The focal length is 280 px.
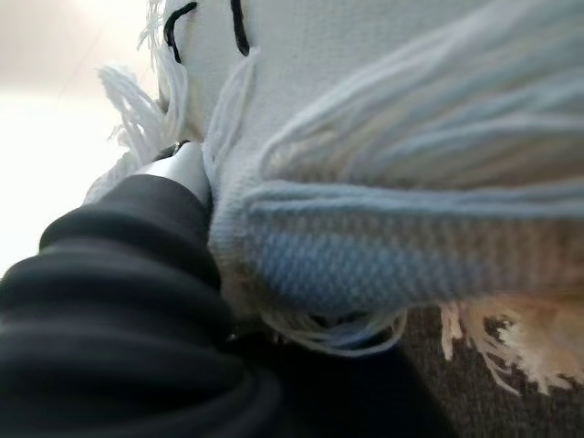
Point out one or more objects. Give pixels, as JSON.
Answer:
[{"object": "cushion", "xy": [382, 110]}, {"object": "dark cover", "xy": [119, 301]}]

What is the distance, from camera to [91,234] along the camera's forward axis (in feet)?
0.157
